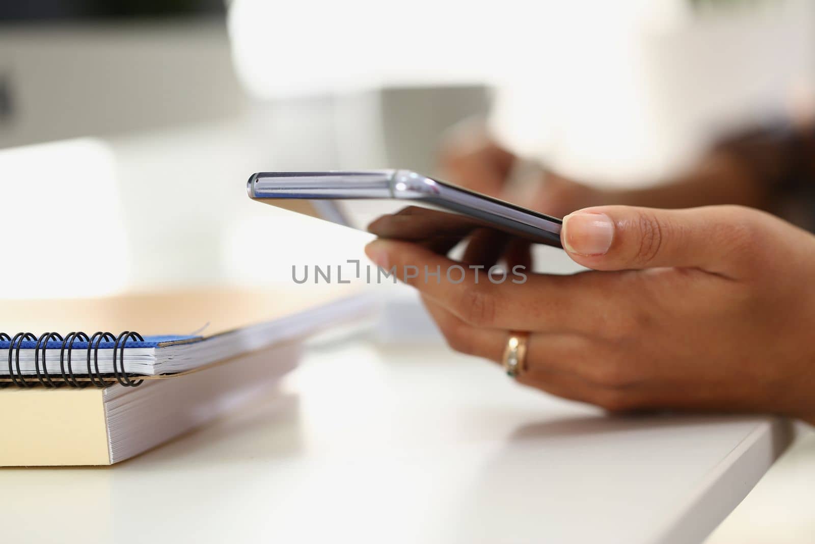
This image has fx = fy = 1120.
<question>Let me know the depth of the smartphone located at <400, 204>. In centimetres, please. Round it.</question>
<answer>The depth is 35 cm.</answer>
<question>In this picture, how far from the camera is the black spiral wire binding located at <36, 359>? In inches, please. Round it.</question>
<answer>15 in, roughly.</answer>
